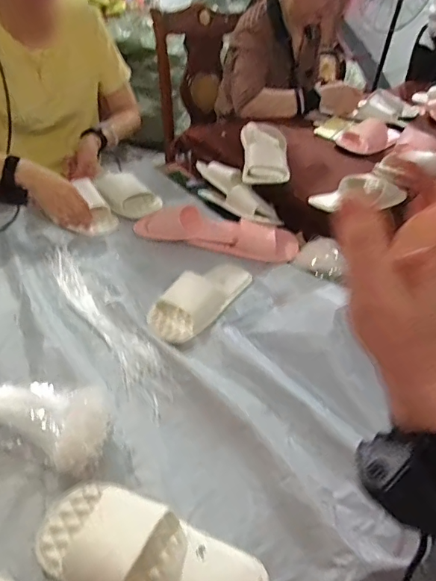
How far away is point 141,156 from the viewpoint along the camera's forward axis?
2.564 m

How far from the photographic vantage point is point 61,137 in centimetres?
108.0

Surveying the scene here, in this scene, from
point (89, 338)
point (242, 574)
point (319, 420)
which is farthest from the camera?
point (89, 338)

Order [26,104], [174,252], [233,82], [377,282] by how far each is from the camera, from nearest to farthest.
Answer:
[377,282] < [174,252] < [26,104] < [233,82]

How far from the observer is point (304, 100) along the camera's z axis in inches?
50.18

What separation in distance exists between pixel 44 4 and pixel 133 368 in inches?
31.72

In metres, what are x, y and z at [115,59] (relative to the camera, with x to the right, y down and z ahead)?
(-0.249, -0.561, 1.080)

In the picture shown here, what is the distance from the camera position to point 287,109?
1.249 m

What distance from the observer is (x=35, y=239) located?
2.807ft

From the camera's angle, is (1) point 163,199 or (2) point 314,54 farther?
(2) point 314,54

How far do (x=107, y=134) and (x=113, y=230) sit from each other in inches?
11.26

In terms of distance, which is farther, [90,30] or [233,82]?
[233,82]

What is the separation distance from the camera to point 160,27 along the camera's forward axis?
154.8 centimetres

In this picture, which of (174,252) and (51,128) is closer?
(174,252)

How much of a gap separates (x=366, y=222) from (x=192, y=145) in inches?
38.26

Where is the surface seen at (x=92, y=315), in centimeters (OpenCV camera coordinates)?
(-20.0, 4.0, 71.2)

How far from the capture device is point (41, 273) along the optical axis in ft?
2.557

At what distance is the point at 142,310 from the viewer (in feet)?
2.400

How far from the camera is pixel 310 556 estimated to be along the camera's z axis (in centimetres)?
46.9

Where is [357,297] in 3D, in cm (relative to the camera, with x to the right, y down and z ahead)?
(7.1, 0.4, 22.6)

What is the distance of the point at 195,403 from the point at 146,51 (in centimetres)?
229.7

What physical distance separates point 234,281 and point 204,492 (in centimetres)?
39.2

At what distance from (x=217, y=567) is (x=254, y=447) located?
0.466 feet
